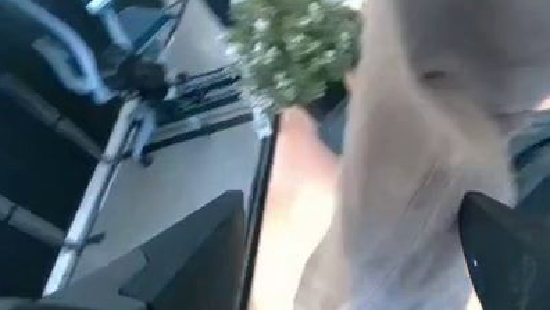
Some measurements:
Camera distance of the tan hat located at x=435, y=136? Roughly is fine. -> 4 in
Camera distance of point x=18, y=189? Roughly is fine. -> 87 in
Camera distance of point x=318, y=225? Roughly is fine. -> 22 in
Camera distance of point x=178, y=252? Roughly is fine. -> 3 in
